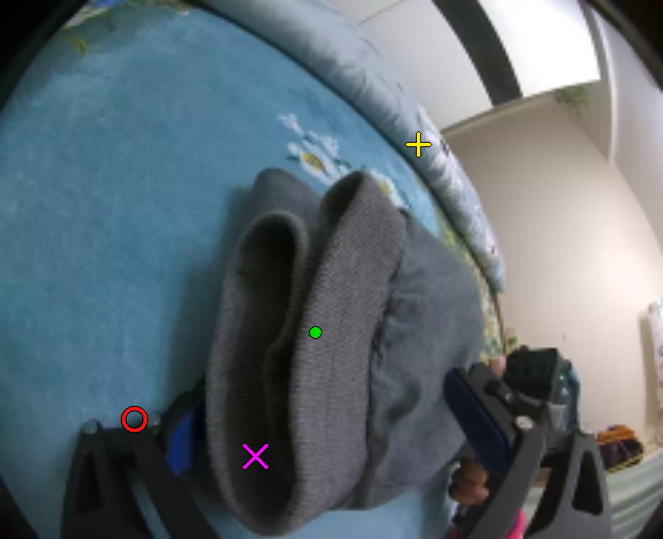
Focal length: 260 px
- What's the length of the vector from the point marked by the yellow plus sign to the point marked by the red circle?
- About 53.1 cm.
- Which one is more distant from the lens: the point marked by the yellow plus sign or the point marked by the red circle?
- The point marked by the yellow plus sign.
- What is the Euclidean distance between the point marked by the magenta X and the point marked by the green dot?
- About 5.3 cm.
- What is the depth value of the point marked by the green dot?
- About 7.3 cm.
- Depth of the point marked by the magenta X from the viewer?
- About 7.5 cm.
